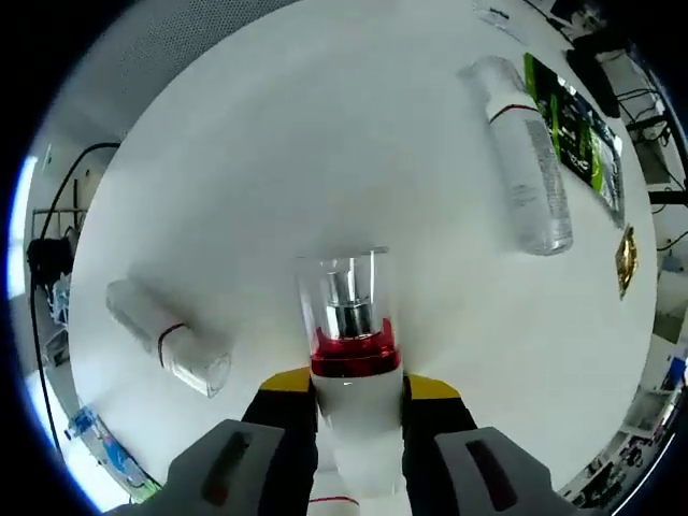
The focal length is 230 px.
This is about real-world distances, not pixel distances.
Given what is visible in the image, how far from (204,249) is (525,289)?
19.4cm

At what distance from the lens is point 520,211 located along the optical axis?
0.098 metres

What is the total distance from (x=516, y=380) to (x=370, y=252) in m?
0.142

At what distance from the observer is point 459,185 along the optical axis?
10.5cm

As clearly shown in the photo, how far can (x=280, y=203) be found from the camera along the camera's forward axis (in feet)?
0.353

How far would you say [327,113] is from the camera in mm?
100

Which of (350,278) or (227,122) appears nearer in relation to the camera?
(350,278)

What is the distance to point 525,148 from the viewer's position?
3.07 inches

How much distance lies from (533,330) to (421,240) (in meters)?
0.104

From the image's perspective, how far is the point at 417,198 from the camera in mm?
107

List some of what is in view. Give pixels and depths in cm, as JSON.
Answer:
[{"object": "pump bottle", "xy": [349, 355], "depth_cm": 8.0}, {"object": "table", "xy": [355, 151], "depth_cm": 10.4}]

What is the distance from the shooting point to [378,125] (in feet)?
0.332

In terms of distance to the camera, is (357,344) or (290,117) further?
(290,117)

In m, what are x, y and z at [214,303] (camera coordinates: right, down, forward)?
(-0.086, 0.020, 0.115)

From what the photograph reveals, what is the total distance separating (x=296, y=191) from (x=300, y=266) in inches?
1.48

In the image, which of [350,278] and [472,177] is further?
[472,177]

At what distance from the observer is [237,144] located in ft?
0.337

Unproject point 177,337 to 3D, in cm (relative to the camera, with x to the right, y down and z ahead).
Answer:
(-10.8, 4.1, 10.1)
